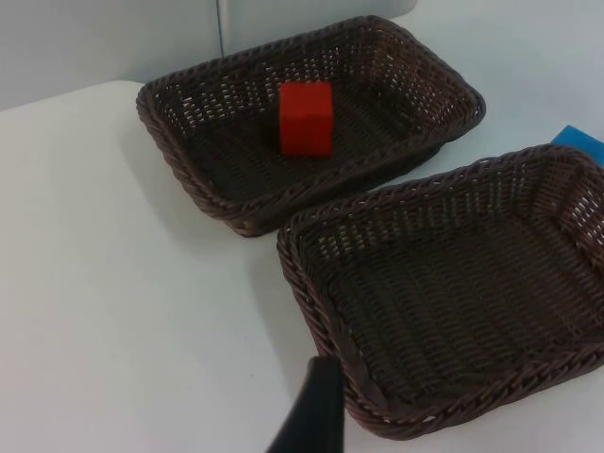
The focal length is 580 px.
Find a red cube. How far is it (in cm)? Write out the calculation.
Position in the image: (304, 117)
Edges: (305, 82), (305, 155)
Size in the image = 155 − 82 = 73 px
True size ≈ 6.8 cm
Distance = focal length × true size ÷ size in the image = 580 × 6.8 ÷ 73 = 54.0 cm
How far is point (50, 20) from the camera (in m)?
0.573
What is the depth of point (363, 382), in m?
0.384
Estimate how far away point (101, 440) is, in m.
0.411
